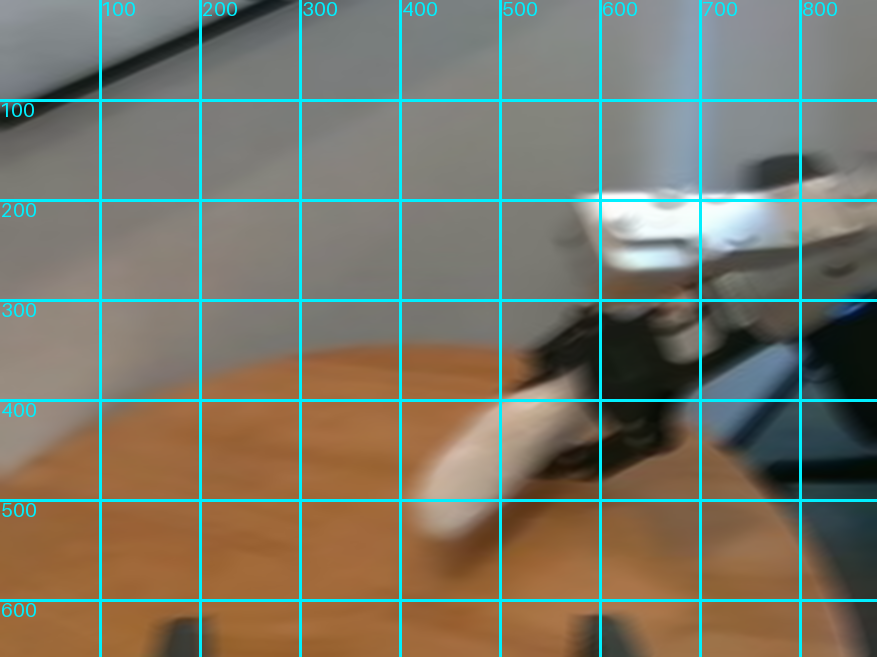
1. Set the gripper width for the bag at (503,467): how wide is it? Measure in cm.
4.3 centimetres
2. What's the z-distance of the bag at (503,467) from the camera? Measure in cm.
51.2 centimetres
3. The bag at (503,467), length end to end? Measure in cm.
11.6 centimetres
